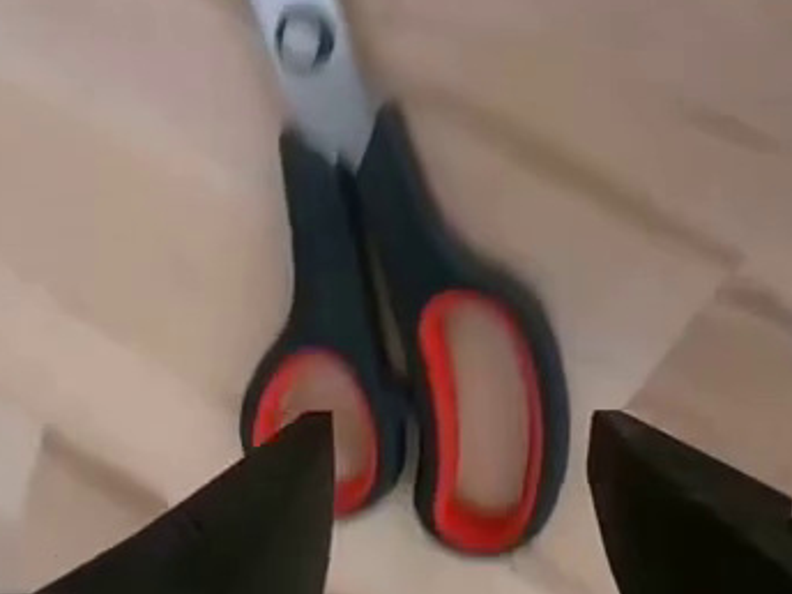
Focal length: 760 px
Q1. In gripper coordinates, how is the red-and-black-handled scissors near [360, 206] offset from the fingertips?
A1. left 0.8 inches, up 0.9 inches and forward 2.1 inches

